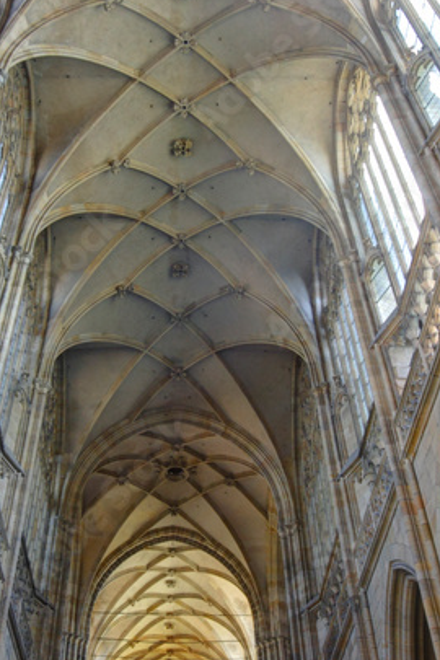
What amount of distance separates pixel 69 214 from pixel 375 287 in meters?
6.88

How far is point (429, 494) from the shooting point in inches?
486

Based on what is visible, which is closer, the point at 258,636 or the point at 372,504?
the point at 372,504

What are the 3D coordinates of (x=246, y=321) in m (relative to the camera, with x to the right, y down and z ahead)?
(0.65, -0.21, 22.98)

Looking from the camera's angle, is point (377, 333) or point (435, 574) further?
point (377, 333)

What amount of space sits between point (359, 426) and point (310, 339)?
3.91 metres

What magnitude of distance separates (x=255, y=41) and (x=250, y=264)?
561 centimetres

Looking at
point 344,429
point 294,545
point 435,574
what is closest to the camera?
point 435,574

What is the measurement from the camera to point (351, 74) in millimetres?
18162

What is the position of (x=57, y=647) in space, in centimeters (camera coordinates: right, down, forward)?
(-372, 725, 2076)

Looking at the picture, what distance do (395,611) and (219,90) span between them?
34.8ft

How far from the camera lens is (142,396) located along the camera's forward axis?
973 inches

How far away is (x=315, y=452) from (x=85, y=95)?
9707 millimetres

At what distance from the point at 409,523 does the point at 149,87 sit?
34.4ft

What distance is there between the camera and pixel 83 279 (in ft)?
68.6

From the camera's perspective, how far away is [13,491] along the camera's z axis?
54.0 feet

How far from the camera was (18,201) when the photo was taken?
1772 centimetres

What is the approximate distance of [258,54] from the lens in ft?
59.0

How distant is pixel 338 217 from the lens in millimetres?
17771

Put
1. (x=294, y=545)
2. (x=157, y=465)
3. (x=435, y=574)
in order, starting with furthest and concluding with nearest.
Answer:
(x=157, y=465)
(x=294, y=545)
(x=435, y=574)

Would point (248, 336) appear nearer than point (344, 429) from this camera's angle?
No

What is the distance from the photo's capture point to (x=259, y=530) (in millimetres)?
27347

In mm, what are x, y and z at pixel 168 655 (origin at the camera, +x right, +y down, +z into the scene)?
(-2190, 13615, 38286)
